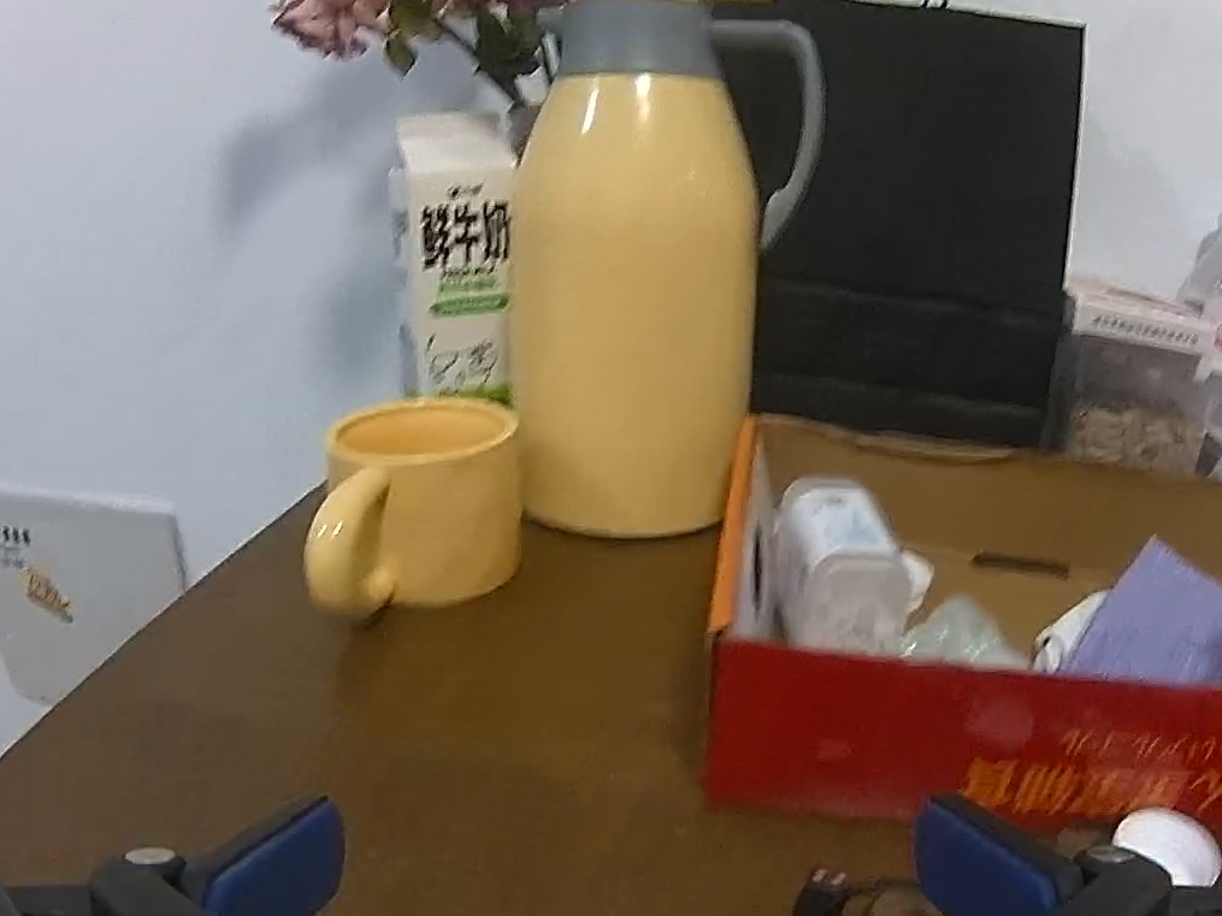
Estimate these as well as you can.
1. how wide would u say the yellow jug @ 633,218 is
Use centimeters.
around 13.5 centimeters
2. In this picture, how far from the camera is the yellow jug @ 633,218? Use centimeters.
around 42.6 centimeters
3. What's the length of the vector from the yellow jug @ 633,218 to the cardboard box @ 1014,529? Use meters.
around 0.266 meters
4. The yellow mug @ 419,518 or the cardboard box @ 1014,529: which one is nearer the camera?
the yellow mug
